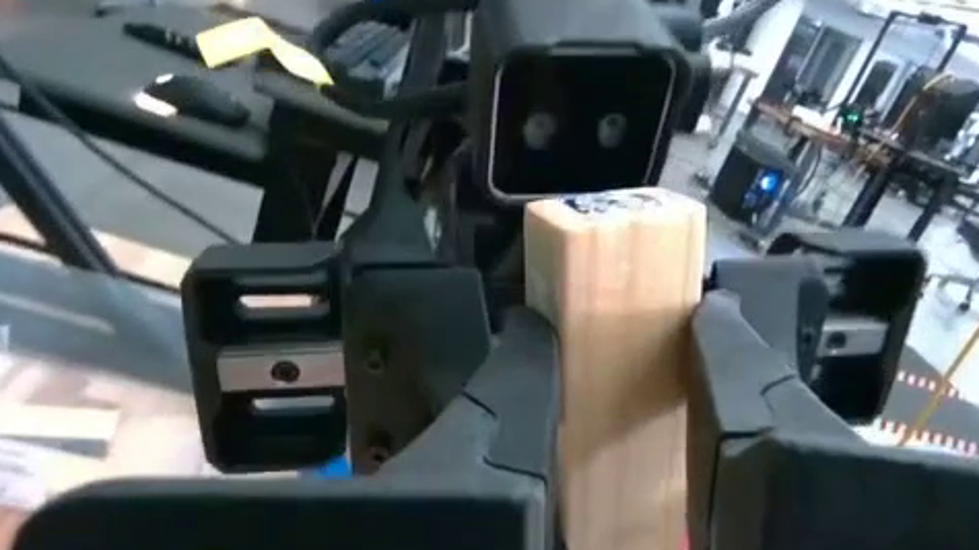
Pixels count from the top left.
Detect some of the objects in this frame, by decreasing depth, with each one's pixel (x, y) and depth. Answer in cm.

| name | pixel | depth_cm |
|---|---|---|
| black computer tower | [755, 174] | 487.4 |
| black computer mouse | [203, 99] | 83.7 |

